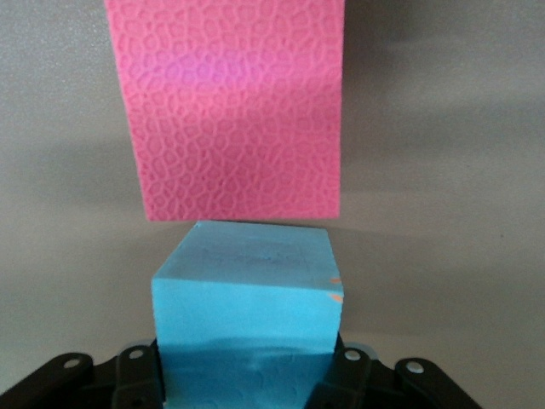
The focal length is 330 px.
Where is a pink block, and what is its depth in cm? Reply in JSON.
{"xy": [230, 81], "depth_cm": 8.5}
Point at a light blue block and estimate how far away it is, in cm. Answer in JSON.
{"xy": [249, 293], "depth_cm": 10.3}
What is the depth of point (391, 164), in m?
0.15
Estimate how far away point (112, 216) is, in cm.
16.4
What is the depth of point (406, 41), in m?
0.13
